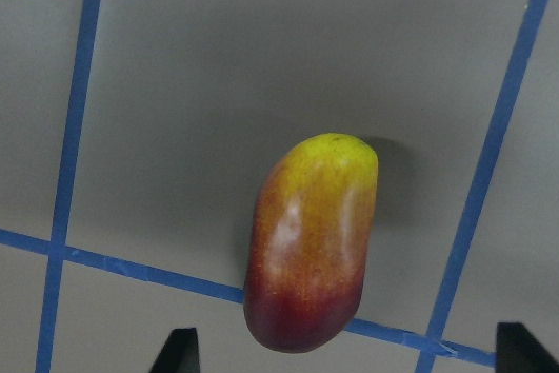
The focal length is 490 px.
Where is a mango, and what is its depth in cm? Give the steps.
Position in the image: (316, 201)
Endpoints: (293, 352), (325, 134)
Span in pixels = sqrt((325 - 293)^2 + (352 - 134)^2) = 220 px
Real span ≈ 11.3 cm
Distance from the camera = focal length * real span / span in pixels = 490 * 11.3 / 220 = 25.2 cm
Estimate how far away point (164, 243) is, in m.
0.29
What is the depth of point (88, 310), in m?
0.30
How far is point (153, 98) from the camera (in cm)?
27.1
